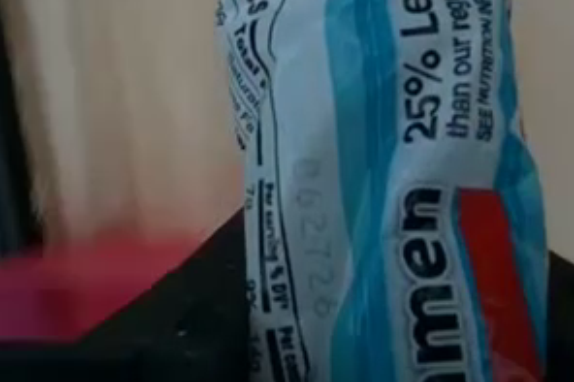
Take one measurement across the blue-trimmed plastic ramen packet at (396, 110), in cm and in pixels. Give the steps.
Physical size ≈ 2.9 cm
Endpoints: (235, 125), (517, 100)
Apparent size = √((517 - 235)² + (125 - 100)²) = 283 px
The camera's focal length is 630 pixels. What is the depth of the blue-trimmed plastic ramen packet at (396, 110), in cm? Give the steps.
Distance = focal length × physical size / apparent size = 630 × 2.9 / 283 = 6.5 cm
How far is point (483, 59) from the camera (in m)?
0.061
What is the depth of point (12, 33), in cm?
33.6
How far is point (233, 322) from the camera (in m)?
0.063
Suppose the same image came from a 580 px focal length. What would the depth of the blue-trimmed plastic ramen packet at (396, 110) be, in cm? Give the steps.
Distance = focal length × physical size / apparent size = 580 × 2.9 / 283 = 5.9 cm
